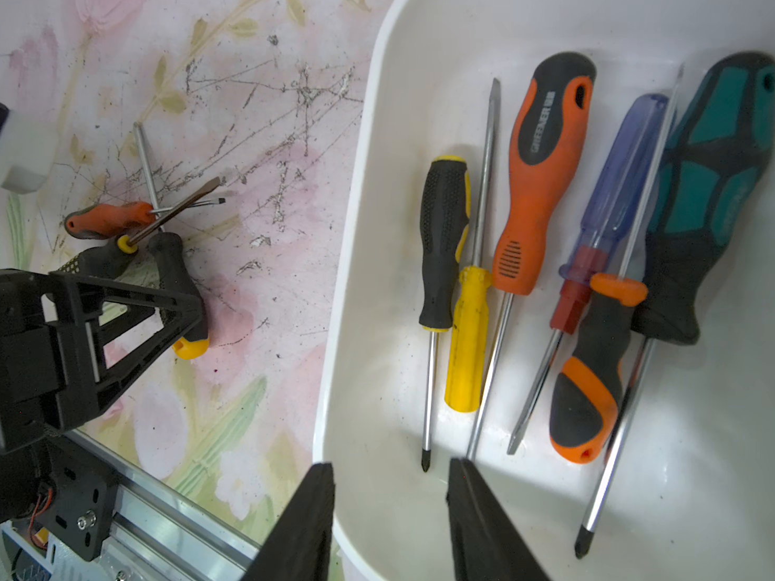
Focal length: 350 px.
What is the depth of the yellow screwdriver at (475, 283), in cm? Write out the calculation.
True size ≈ 16.3 cm
Edges: (461, 412), (499, 81)
Size in the image = √((499 − 461)² + (412 − 81)²) = 333 px
Depth = focal length × true size / size in the image = 350 × 16.3 / 333 = 17.1 cm
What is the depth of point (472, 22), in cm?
16.5
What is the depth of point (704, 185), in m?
0.14
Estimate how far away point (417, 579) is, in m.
0.14
